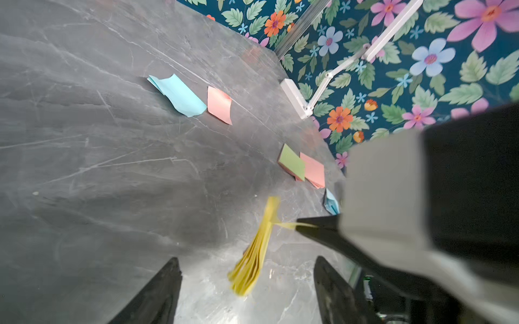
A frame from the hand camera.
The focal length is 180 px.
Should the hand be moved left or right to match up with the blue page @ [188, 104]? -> left
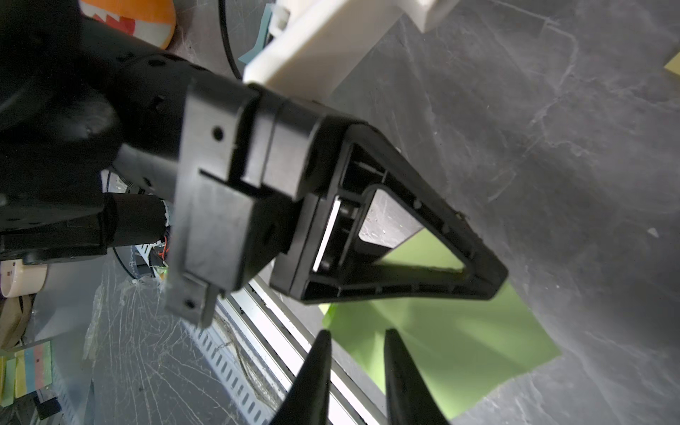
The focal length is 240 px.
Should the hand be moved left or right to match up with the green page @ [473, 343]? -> right
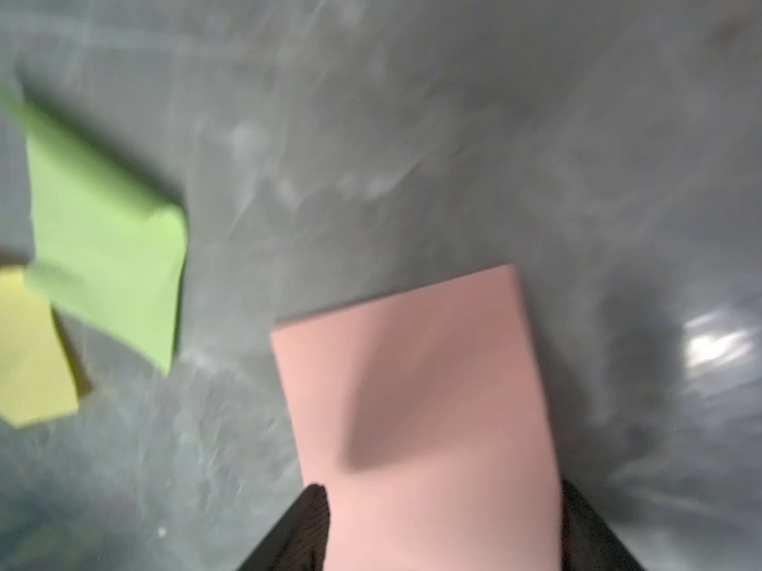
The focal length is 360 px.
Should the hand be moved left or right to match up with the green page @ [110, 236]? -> left
